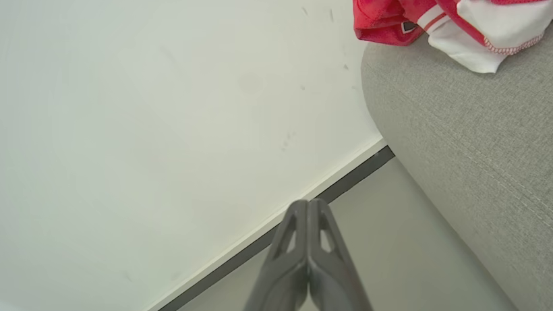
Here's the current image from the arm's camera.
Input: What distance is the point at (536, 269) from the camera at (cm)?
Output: 18.4
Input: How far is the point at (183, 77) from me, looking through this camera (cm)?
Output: 63.2
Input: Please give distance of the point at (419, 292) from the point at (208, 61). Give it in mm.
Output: 542
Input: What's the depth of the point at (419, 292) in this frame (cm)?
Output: 49.1
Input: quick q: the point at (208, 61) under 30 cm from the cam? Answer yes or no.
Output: No
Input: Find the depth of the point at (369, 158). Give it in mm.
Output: 730
